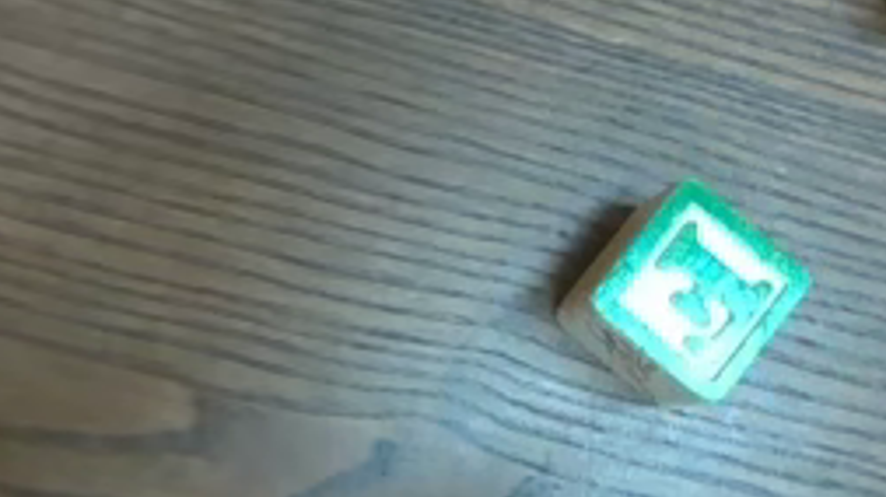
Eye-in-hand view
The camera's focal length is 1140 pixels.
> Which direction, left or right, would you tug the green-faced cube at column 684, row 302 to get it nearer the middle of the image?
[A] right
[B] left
B
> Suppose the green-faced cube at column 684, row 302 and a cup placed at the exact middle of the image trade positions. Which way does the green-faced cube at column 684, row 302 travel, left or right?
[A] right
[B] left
B
